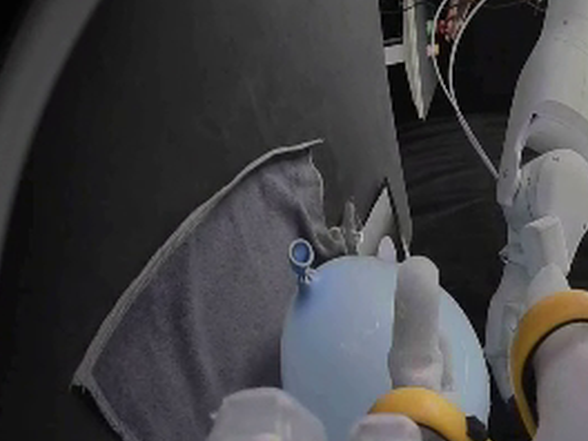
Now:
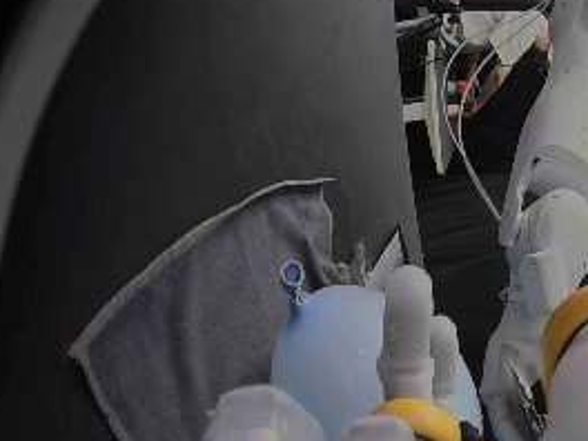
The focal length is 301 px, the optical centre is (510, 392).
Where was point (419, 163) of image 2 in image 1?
[400, 108]
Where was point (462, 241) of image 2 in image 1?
[446, 186]
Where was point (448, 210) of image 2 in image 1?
[431, 154]
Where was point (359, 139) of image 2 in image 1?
[344, 94]
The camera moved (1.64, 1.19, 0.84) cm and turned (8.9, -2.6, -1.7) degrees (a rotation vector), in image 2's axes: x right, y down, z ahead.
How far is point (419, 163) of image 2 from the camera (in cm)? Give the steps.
Same point in image 1: (400, 108)
Lens distortion: too large to triangulate
Depth by eye ≈ 228.8 cm
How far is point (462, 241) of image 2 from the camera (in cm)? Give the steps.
Same point in image 1: (446, 186)
Lens distortion: too large to triangulate
Depth by eye ≈ 165.8 cm
